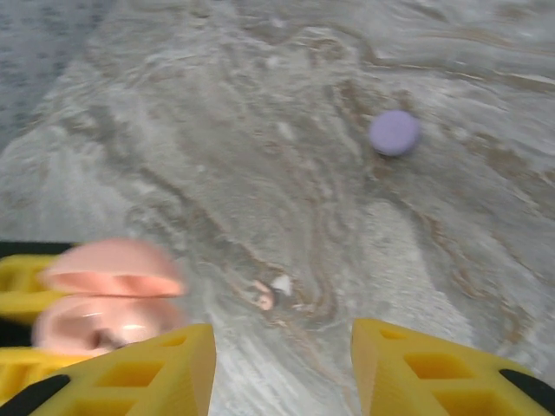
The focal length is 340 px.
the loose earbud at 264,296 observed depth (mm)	340
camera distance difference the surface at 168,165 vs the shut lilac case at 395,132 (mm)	93
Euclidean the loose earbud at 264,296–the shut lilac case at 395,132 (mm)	212
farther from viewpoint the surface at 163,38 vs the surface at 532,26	surface at 163,38
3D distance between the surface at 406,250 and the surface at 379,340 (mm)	260
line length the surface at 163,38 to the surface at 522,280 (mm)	564
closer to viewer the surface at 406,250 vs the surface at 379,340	surface at 379,340
